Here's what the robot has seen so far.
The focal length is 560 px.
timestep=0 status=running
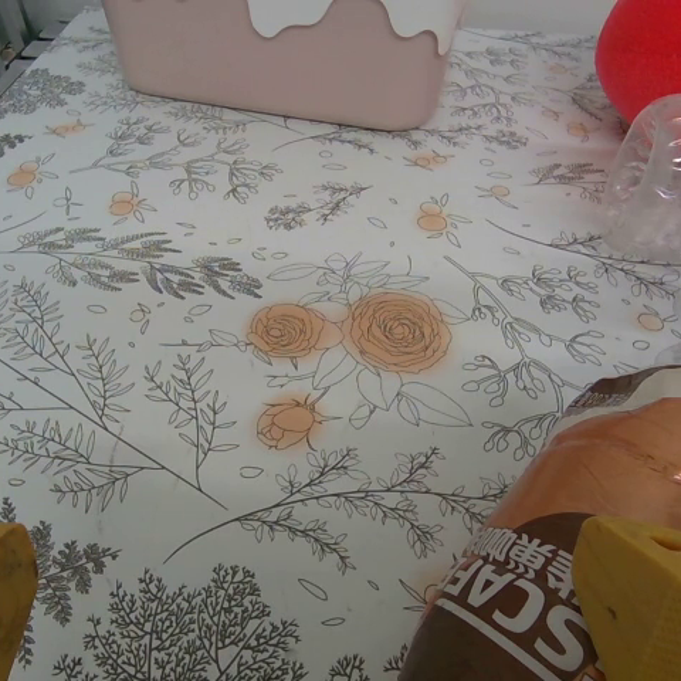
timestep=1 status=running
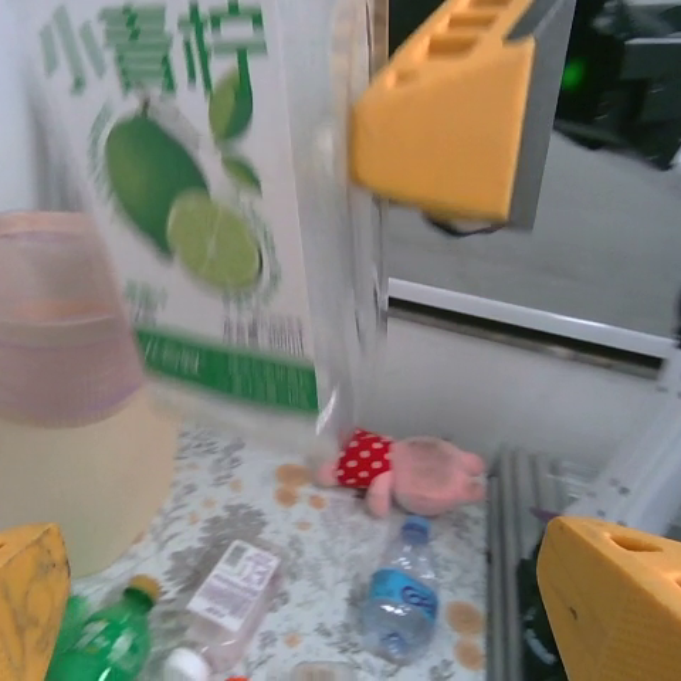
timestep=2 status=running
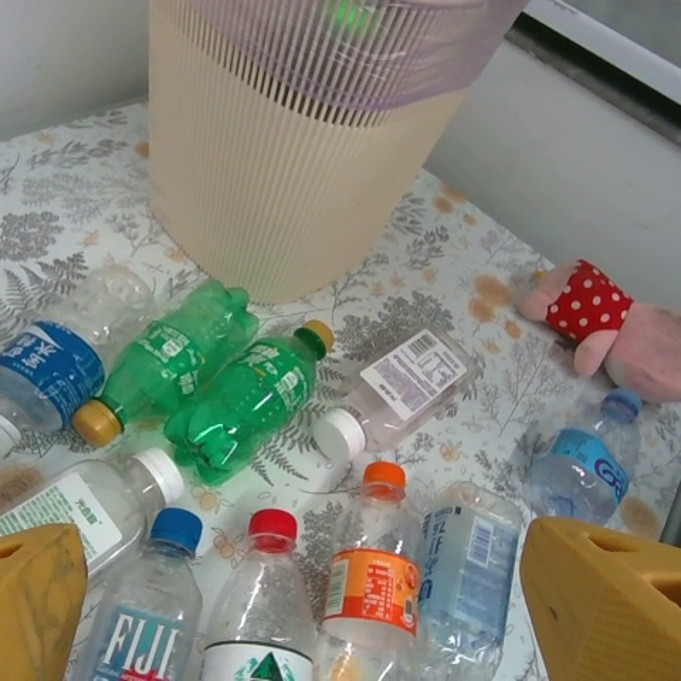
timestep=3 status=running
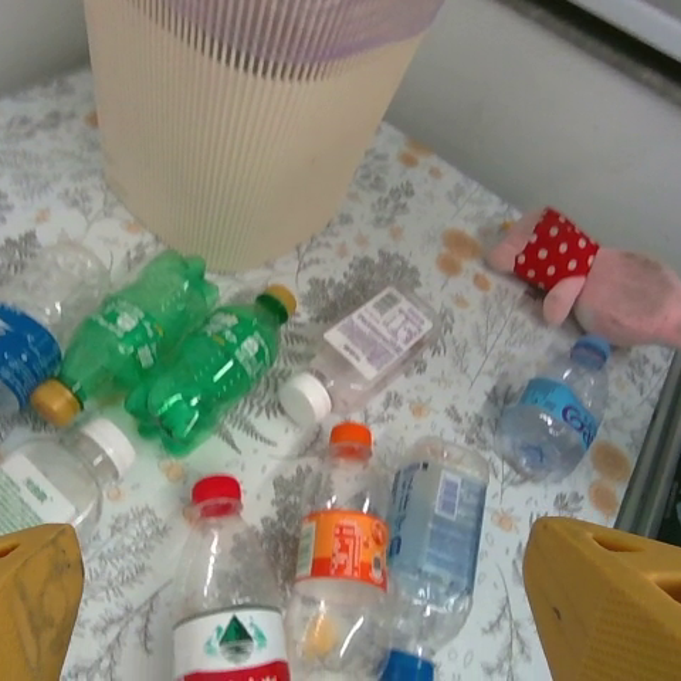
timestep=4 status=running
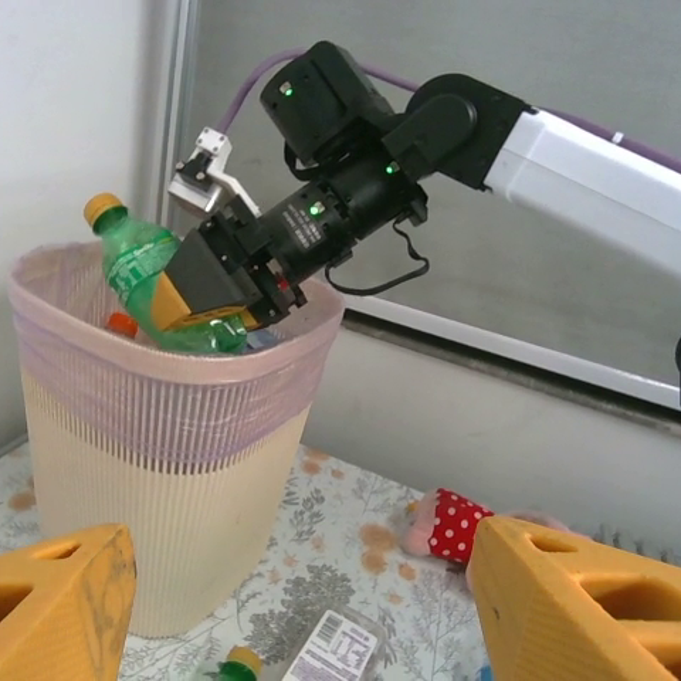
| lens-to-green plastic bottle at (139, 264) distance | 39 cm |
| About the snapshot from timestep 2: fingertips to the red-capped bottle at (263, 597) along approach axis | 16 cm |
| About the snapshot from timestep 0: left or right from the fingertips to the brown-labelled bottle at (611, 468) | Right |
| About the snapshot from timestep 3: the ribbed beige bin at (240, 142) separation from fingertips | 34 cm |
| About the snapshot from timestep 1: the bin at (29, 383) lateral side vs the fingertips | Left |
